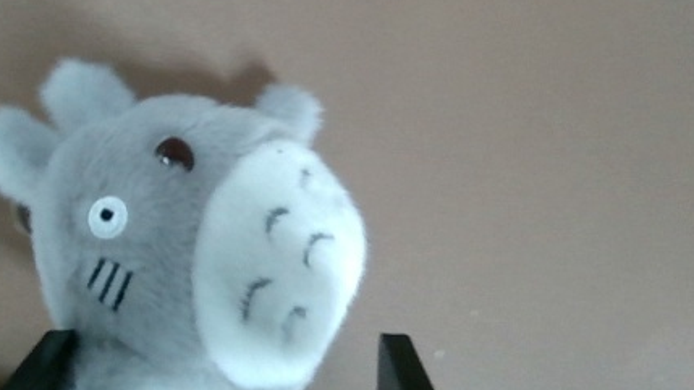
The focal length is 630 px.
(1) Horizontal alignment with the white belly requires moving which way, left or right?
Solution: right
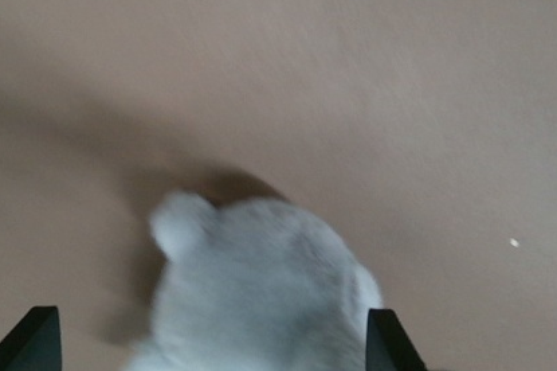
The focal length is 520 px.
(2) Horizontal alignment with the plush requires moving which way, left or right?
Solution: right
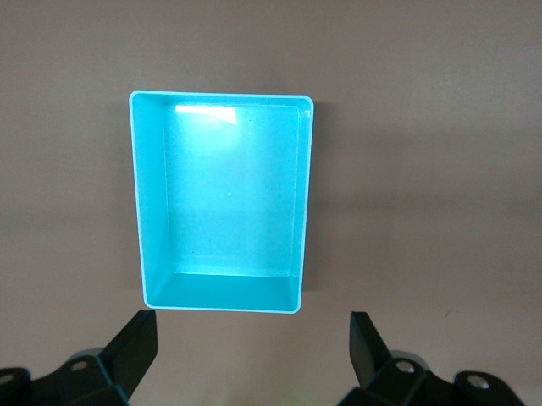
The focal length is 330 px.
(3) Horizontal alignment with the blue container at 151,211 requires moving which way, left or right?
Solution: left
